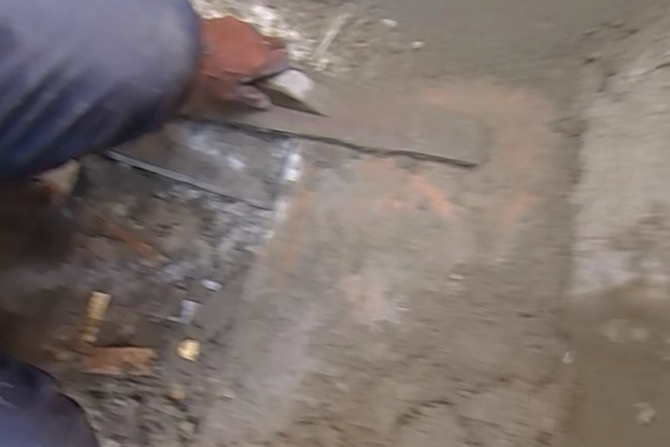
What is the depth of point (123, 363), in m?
0.582
